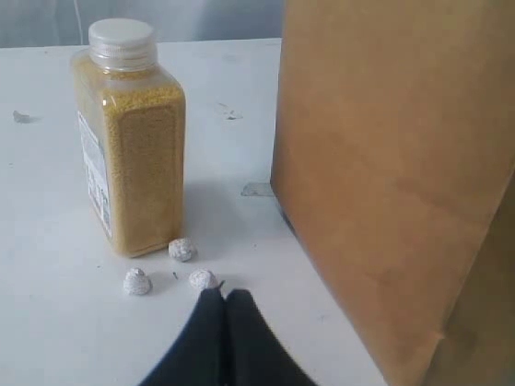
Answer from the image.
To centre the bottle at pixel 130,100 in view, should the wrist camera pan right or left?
Left.
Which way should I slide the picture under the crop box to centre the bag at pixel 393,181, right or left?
Left.
